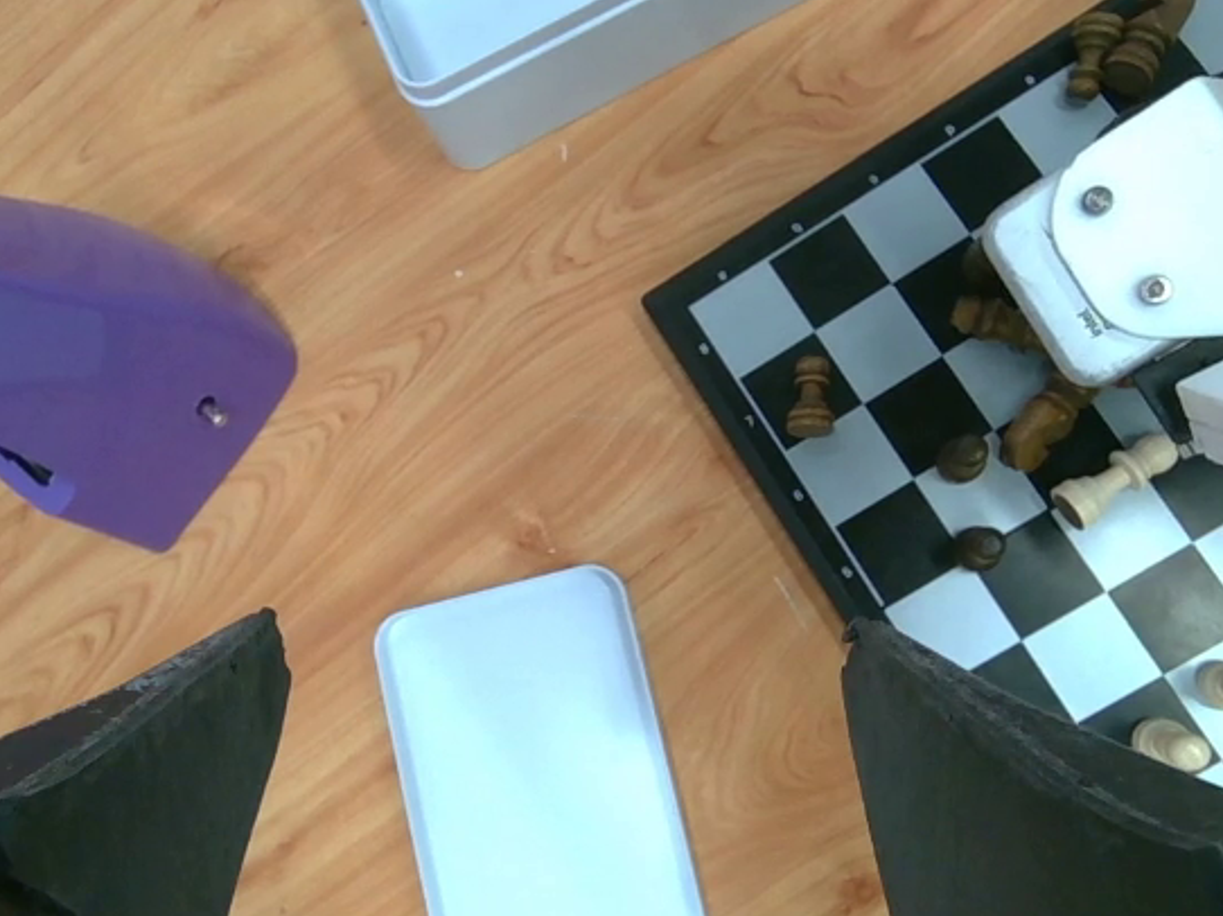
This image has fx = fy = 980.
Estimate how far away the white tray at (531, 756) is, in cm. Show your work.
True size: about 10.1 cm
Edge pixels: (421, 867), (678, 805)
Apparent size = sqrt((678 - 421)^2 + (867 - 805)^2) = 264 px
Distance from the camera = focal length * true size / apparent size = 980 * 10.1 / 264 = 37.5 cm
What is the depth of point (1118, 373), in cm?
18.7
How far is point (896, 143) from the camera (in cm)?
35.1
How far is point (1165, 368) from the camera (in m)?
0.194
